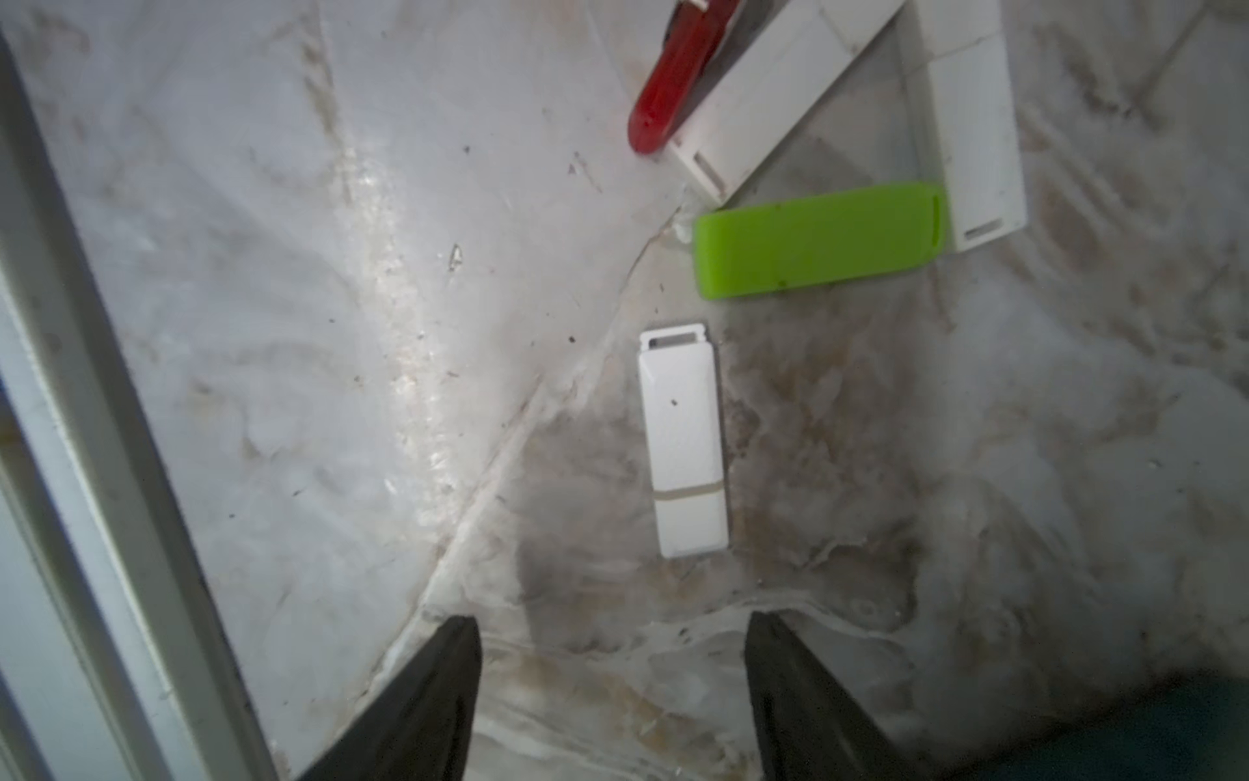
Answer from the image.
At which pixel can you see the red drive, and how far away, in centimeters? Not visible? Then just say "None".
(672, 88), 8.3cm

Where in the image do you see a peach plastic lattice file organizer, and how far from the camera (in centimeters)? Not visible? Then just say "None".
None

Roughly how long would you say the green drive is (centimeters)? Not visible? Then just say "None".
6.1

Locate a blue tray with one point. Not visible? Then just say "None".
None

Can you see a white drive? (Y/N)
Y

